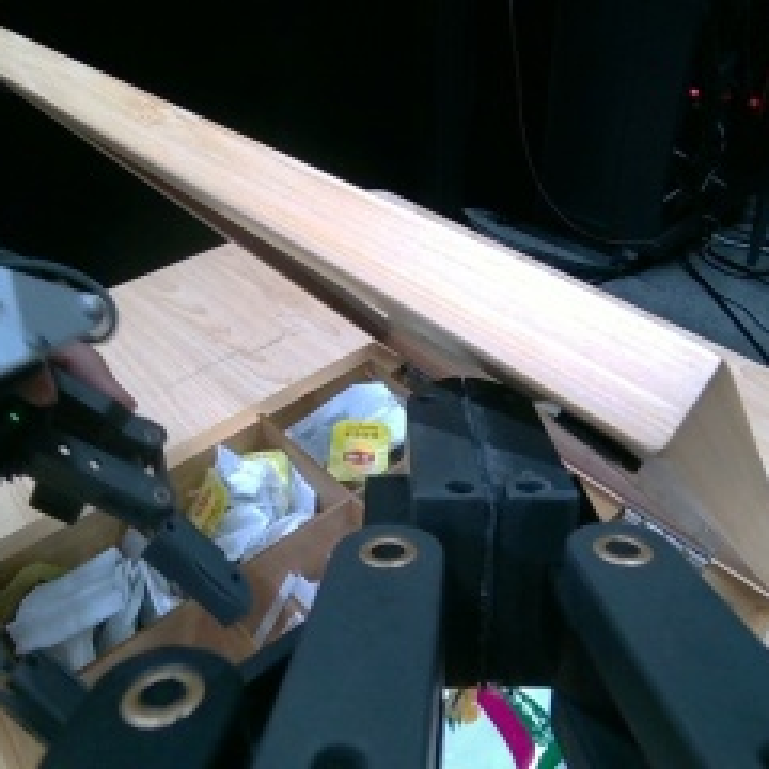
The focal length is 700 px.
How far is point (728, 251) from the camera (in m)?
1.842
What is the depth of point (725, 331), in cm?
157.2
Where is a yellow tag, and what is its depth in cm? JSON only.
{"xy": [363, 440], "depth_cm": 33.6}
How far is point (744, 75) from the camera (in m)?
1.747
